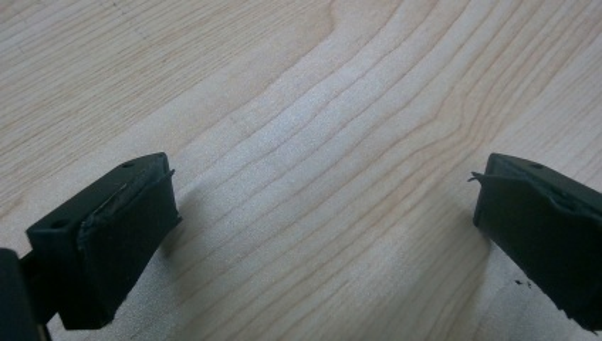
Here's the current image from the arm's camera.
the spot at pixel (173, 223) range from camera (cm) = 9.4
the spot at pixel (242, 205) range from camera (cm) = 9.9
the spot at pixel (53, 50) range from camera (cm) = 12.2
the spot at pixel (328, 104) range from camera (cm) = 11.3
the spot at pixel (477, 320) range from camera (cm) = 8.7
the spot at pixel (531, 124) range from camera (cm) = 11.0
